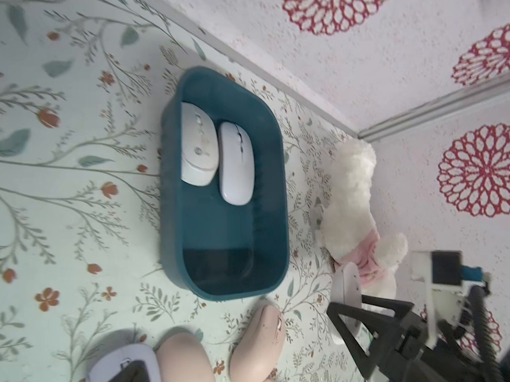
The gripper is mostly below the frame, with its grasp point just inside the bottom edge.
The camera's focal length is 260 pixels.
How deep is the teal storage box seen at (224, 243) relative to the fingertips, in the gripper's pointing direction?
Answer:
~244 millimeters
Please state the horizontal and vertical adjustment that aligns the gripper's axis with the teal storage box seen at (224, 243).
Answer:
76 millimeters left and 94 millimeters down
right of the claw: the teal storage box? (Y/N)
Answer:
N
